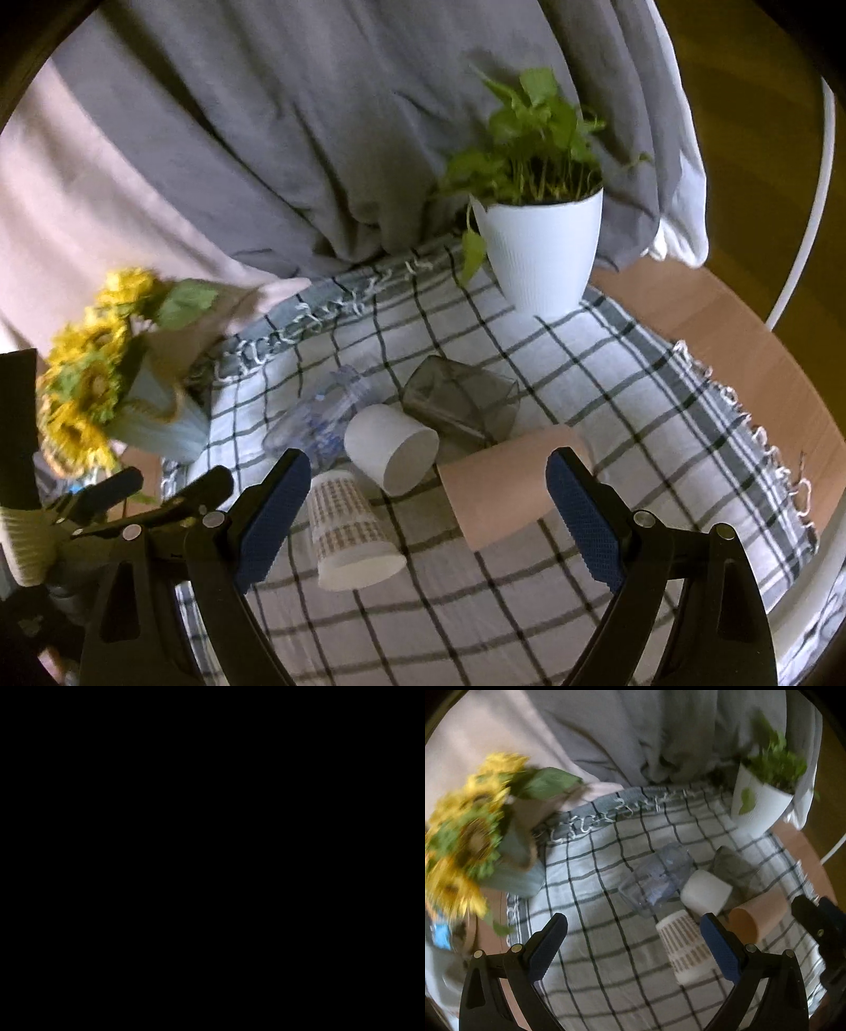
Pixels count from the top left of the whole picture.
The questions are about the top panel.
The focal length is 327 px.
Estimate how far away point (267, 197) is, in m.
0.314
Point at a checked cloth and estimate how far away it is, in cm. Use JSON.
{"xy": [608, 380], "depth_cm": 29.2}
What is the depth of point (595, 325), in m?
0.335
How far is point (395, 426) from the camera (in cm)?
25.7
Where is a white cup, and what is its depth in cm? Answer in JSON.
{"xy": [391, 448], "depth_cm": 24.5}
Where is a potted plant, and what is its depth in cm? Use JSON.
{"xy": [540, 248], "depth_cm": 27.7}
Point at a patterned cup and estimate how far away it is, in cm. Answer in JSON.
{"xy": [349, 529], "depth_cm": 21.8}
